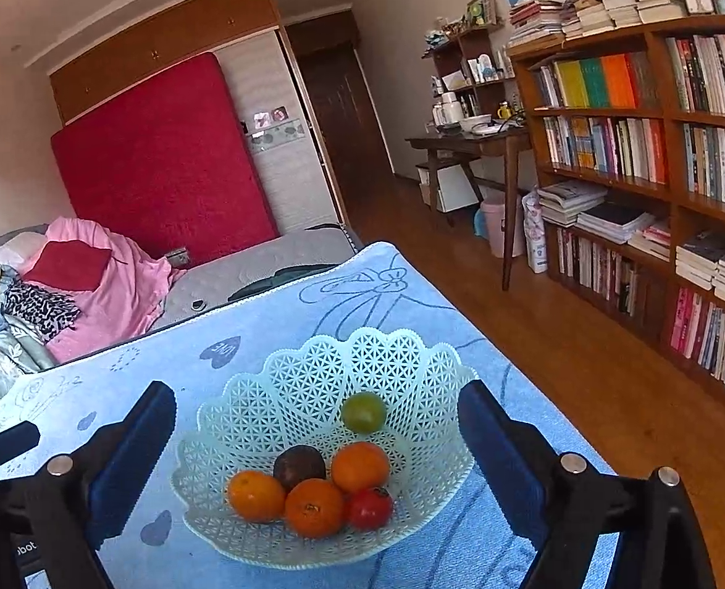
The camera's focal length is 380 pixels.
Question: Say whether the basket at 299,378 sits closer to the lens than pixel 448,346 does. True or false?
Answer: false

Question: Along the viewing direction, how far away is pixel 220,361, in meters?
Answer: roughly 0.46 meters

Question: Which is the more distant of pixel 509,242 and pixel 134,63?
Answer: pixel 134,63

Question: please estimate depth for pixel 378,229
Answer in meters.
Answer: roughly 3.30 meters

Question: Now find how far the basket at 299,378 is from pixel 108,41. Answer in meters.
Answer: roughly 4.06 meters

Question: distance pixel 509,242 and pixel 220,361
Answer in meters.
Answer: roughly 1.60 meters

